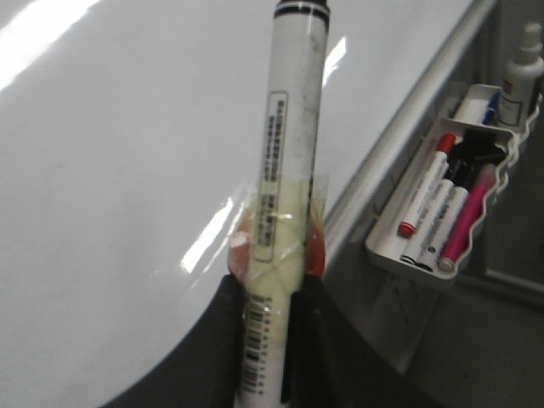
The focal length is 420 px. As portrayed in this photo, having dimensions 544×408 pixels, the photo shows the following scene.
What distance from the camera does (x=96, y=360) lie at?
0.19 metres

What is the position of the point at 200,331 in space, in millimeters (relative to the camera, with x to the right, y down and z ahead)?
(-14, 28, 83)

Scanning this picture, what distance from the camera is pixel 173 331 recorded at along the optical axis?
20.5 centimetres

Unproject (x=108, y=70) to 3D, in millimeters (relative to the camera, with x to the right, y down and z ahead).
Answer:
(-86, -61, 222)

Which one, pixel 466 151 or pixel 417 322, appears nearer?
pixel 466 151

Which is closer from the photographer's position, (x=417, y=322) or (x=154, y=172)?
(x=154, y=172)

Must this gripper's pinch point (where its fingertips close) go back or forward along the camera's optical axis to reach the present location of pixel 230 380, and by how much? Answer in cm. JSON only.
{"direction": "back", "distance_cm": 4.5}

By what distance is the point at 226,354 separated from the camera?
0.08 metres

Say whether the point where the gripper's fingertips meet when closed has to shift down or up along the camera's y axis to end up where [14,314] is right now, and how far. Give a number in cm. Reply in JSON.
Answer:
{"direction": "down", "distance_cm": 2.2}

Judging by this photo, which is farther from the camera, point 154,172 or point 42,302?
point 154,172

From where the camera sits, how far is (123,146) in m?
0.22

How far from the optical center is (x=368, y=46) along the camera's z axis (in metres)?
0.29

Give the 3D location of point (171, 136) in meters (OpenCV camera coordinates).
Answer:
(-0.055, -0.027, 0.227)

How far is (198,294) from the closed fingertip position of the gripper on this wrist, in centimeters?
10.6

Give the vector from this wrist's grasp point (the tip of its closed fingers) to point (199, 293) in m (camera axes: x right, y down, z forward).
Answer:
(-0.037, 0.021, 0.097)

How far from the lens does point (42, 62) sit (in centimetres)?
21.1

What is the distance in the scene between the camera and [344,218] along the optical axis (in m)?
0.25

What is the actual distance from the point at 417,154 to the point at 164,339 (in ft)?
1.14

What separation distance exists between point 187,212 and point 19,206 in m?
0.08

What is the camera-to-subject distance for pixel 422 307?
0.63 m

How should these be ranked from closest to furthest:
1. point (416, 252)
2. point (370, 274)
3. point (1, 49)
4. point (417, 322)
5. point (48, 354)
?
point (48, 354) → point (1, 49) → point (416, 252) → point (370, 274) → point (417, 322)

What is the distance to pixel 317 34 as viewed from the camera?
97mm

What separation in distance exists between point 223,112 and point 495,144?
1.124 feet

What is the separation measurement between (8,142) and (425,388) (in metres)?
0.94

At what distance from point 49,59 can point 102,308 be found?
12.6 centimetres

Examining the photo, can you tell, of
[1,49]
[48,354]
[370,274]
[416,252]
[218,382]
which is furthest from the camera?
[370,274]

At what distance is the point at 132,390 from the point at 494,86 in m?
0.59
